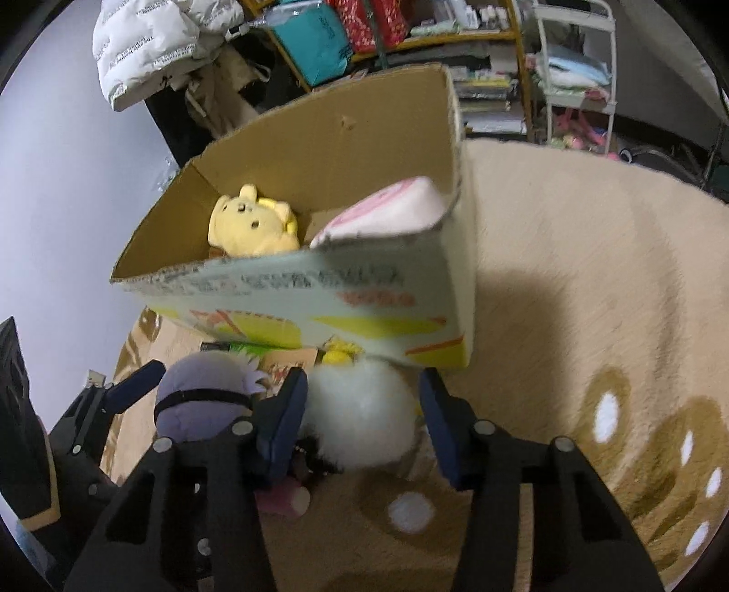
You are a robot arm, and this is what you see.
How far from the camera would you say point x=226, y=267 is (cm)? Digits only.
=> 8.5
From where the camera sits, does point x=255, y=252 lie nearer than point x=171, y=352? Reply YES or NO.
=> YES.
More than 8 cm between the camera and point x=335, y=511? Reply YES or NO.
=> YES.
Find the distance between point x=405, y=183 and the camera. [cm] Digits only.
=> 12.8
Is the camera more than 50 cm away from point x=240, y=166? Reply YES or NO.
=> NO.
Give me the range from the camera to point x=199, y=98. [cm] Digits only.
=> 61.5
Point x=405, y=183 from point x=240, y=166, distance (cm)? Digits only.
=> 17.2
